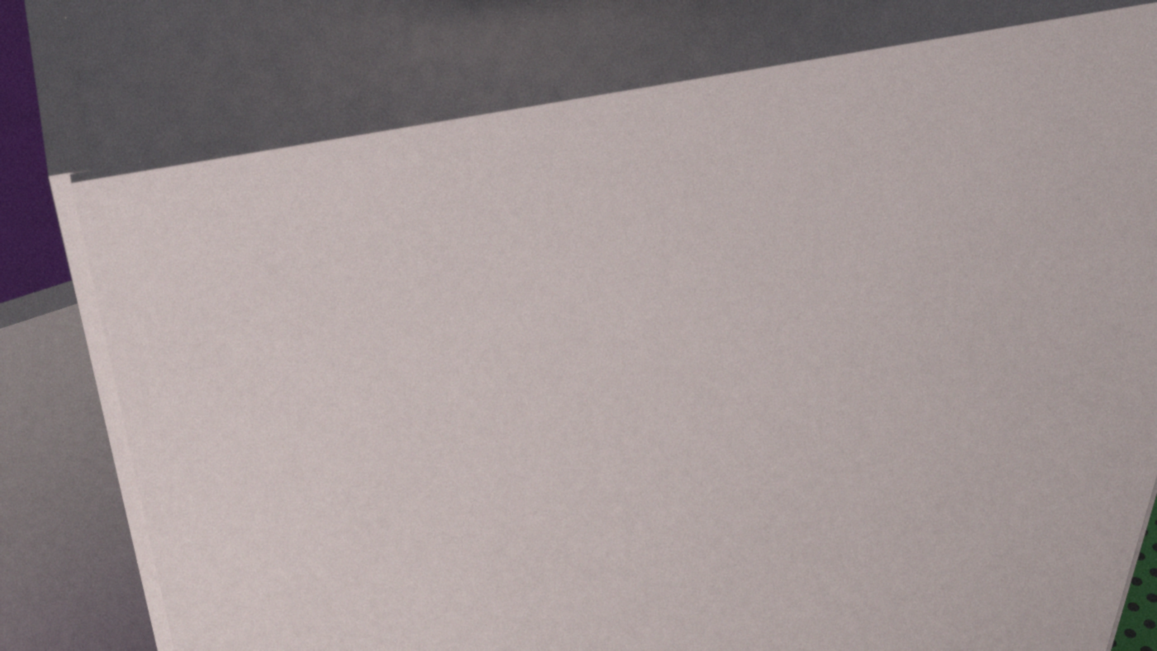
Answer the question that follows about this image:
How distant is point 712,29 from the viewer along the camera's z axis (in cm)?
52.1

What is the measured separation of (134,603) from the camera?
1.249 meters

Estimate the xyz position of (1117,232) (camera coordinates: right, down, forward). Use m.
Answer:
(0.160, -0.028, 0.587)

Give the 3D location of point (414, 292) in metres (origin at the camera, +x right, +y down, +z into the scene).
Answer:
(-0.044, -0.009, 0.526)

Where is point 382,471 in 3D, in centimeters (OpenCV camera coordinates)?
(-5.6, 4.2, 56.8)

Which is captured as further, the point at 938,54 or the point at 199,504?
the point at 199,504

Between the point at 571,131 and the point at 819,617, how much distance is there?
24.1 centimetres

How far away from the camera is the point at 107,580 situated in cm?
122.4

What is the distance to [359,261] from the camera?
0.514 metres

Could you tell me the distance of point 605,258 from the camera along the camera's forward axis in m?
0.537

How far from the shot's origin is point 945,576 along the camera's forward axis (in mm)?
679

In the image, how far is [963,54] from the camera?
1.720ft

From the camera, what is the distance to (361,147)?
1.607ft

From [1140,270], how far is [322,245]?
255mm

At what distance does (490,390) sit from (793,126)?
0.114m

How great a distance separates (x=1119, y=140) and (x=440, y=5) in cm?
19.6

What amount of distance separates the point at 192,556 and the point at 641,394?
138 millimetres

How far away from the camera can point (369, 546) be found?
1.929ft

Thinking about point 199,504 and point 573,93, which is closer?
point 573,93

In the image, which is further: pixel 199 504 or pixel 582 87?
pixel 199 504
